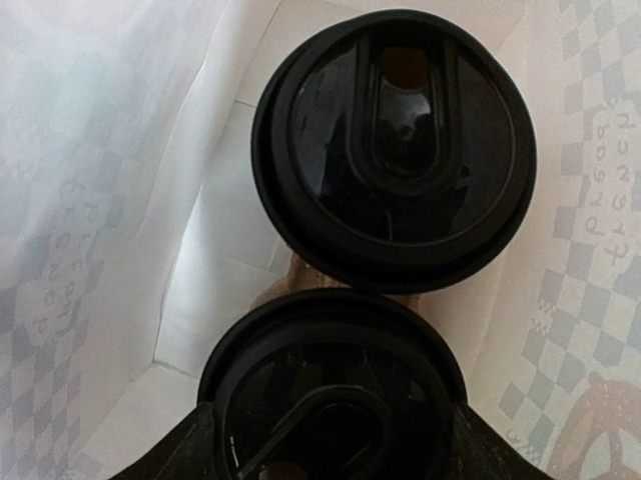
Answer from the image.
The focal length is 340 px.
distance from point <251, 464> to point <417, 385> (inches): 2
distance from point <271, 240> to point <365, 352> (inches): 5
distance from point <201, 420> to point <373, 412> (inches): 2
